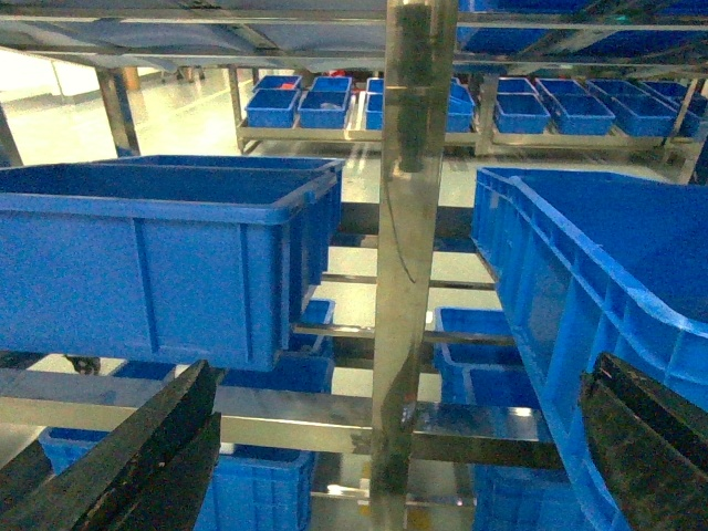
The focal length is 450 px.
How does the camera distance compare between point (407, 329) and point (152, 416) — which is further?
point (407, 329)

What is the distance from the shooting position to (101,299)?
0.452m

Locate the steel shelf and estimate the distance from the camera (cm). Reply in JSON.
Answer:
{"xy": [404, 278], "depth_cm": 32.2}

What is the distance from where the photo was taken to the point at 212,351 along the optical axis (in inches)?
18.11

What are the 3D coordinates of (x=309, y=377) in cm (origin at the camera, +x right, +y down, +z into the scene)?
(-11.6, 20.9, 91.3)

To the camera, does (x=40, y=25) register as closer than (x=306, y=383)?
Yes

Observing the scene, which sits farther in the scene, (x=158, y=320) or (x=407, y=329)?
(x=158, y=320)

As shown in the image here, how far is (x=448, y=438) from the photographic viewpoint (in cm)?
40.8

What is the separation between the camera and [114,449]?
0.074m

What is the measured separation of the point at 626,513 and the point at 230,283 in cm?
38.8

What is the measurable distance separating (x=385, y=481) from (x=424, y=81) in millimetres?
361

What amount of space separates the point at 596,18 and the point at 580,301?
38.3 centimetres

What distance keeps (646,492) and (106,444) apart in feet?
0.313

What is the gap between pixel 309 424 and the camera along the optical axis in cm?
41.2

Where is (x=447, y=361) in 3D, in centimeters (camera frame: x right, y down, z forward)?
(17.5, 18.4, 95.9)

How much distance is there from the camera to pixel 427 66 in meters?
0.254

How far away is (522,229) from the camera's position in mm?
551

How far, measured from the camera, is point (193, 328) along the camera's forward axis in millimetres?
453
